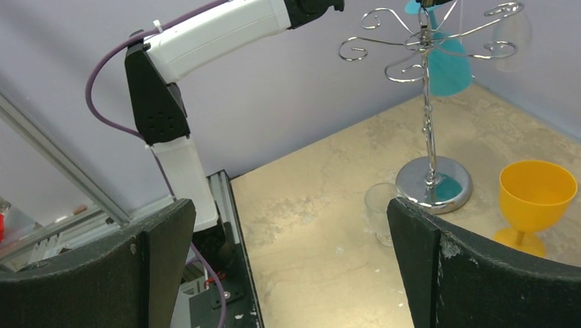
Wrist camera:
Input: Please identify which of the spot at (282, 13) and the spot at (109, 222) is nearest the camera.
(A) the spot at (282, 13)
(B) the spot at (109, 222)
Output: A
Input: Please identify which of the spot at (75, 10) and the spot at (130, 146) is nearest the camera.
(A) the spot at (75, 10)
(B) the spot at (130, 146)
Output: A
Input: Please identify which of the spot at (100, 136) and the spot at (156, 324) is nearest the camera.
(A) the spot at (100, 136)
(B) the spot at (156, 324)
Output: B
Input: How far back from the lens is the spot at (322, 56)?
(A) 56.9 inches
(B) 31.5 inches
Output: B
